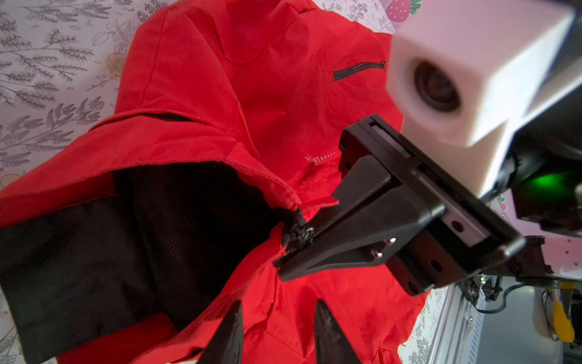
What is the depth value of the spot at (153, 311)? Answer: 6.9 in or so.
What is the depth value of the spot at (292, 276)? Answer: 4.9 in or so.
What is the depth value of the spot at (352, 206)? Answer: 5.1 in or so.
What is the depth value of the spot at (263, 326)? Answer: 8.4 in or so.
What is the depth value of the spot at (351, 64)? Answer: 13.1 in or so.
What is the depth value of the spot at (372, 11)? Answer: 20.3 in or so.
